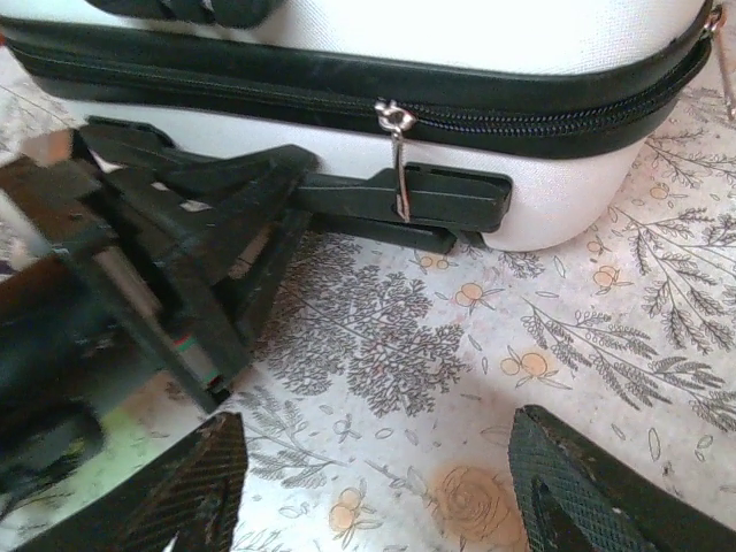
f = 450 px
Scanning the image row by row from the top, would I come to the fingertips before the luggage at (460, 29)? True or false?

False.

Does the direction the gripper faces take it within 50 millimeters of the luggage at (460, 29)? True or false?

false

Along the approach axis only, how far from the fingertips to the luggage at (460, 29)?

About 74 millimeters.

